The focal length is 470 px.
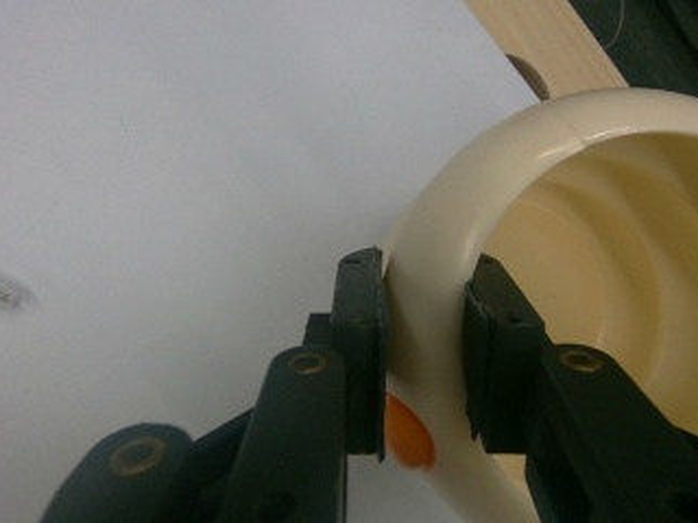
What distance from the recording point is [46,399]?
0.478 feet

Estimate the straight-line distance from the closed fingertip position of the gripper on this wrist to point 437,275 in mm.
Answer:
22

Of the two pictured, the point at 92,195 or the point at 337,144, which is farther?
the point at 337,144

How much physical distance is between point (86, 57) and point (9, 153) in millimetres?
43

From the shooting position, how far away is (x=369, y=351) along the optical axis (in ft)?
0.251

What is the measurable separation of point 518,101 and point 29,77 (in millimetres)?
201

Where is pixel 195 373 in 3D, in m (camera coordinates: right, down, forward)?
(-0.051, 0.037, 0.159)

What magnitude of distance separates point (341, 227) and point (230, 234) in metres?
0.042

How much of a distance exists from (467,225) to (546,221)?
9.0 centimetres

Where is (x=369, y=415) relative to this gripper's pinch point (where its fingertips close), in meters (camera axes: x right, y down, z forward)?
(-0.011, 0.017, -0.034)

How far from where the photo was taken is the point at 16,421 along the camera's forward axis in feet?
0.467

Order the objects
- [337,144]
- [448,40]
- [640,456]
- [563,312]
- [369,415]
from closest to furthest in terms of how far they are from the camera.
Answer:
[640,456] → [369,415] → [563,312] → [337,144] → [448,40]

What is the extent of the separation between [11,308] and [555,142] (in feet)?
0.521

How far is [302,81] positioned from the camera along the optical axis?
19.4 cm

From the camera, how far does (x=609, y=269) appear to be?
0.171m

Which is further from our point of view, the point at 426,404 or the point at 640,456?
the point at 426,404

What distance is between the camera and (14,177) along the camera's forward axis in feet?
0.510

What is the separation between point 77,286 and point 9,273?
1.9 centimetres

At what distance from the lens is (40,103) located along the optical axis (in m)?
0.162

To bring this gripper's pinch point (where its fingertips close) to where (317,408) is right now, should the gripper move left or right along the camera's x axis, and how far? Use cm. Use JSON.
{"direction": "left", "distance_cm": 1.8}

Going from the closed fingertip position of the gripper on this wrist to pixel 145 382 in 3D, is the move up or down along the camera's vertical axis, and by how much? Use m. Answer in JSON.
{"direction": "down", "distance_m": 0.030}

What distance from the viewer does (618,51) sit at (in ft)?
3.921

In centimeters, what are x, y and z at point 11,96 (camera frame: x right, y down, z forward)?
(-11.1, -5.4, 16.0)

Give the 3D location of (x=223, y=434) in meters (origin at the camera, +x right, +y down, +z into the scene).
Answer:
(-0.017, 0.024, 0.066)

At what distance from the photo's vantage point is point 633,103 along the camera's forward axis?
0.099 meters

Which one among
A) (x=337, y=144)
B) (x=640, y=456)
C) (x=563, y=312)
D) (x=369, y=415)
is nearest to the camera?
(x=640, y=456)

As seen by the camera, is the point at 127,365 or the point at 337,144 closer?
the point at 127,365
